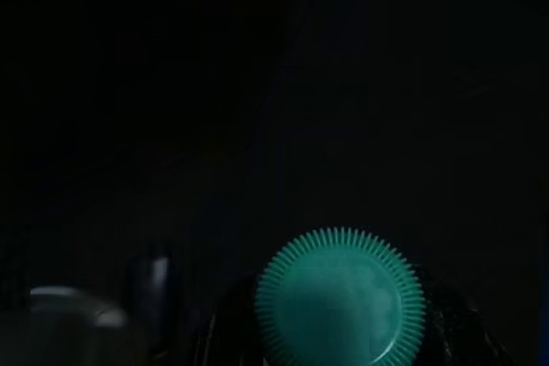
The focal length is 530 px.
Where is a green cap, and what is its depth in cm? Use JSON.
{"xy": [339, 296], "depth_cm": 8.1}
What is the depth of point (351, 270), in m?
0.082
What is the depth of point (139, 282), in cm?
57.1
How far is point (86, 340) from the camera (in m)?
0.285
